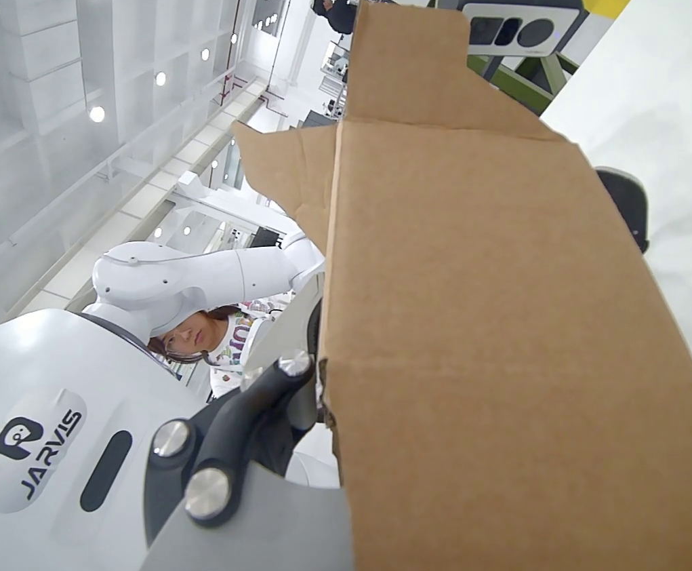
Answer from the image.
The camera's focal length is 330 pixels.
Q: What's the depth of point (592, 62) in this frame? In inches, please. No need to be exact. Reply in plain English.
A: Along the camera's viewing axis, point (592, 62) is 16 in out.
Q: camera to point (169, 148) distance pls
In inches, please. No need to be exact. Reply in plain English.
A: The depth of point (169, 148) is 232 in.
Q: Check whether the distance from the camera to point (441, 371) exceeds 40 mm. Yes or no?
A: yes
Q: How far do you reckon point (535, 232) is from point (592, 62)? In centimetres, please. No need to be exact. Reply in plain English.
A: The distance of point (535, 232) from point (592, 62) is about 51 cm.
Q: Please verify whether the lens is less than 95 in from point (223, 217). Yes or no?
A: no
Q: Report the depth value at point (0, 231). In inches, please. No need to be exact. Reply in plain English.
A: Point (0, 231) has a depth from the camera of 146 in.
